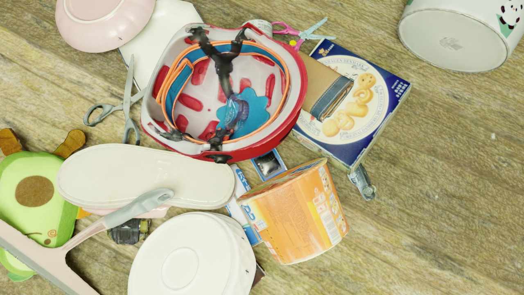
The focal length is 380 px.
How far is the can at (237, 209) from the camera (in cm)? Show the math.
Edge pixels: (235, 164), (251, 246)
Actual span parallel to the image plane ≈ 14.0 cm
Span in pixels = √((251 - 235)² + (246 - 164)²) = 84 px
Distance from the camera = focal length × actual span / span in pixels = 380 × 14.0 / 84 = 63.3 cm
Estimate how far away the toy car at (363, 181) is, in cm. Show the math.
Edge pixels: (355, 169), (374, 198)
Actual span parallel to the image plane ≈ 6.0 cm
Span in pixels = √((374 - 355)² + (198 - 169)²) = 35 px
Distance from the camera = focal length × actual span / span in pixels = 380 × 6.0 / 35 = 65.1 cm
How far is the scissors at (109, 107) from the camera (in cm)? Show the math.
Edge pixels: (132, 54), (138, 145)
Actual span parallel to the image plane ≈ 15.7 cm
Span in pixels = √((138 - 132)² + (145 - 54)²) = 91 px
Distance from the camera = focal length × actual span / span in pixels = 380 × 15.7 / 91 = 65.6 cm
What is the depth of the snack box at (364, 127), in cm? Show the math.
Edge pixels: (365, 59), (316, 153)
Actual span parallel to the image plane ≈ 18.4 cm
Span in pixels = √((365 - 316)² + (153 - 59)²) = 106 px
Distance from the camera = focal length × actual span / span in pixels = 380 × 18.4 / 106 = 66.0 cm
